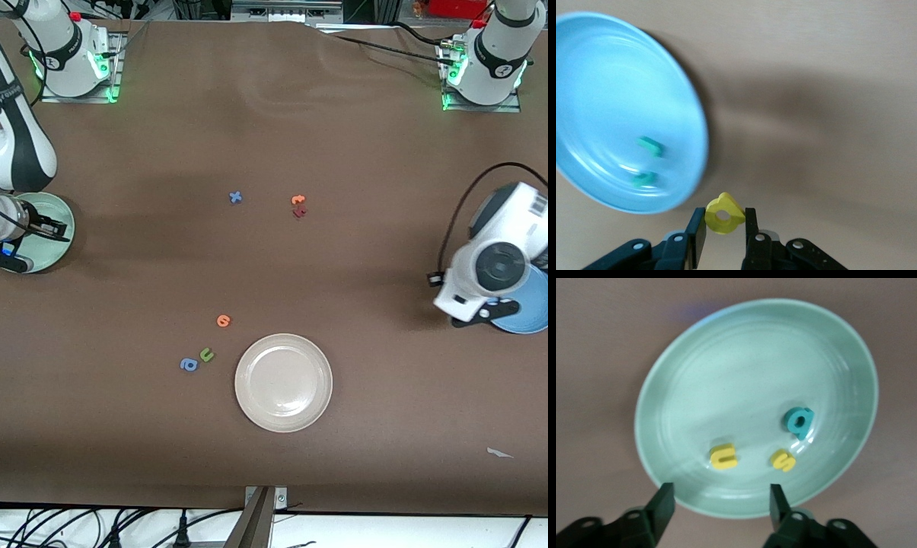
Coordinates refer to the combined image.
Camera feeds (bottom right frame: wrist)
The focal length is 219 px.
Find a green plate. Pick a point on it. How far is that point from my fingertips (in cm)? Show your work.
Where the fingertips would meet: at (723, 492), depth: about 16.4 cm
Green plate: at (838, 351), depth: about 17.0 cm
Ahead = object depth - fingertip depth = 17.0 - 16.4 = 0.6 cm
Right of the fingertips: about 8.9 cm
Down from the fingertips: about -10.9 cm
Distance = sqrt(ahead^2 + right^2 + down^2) = sqrt(0.6^2 + 8.9^2 + (-10.9)^2) = 14.1 cm
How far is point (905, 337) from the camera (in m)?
0.190
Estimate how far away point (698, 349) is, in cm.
15.4
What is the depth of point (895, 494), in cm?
30.0
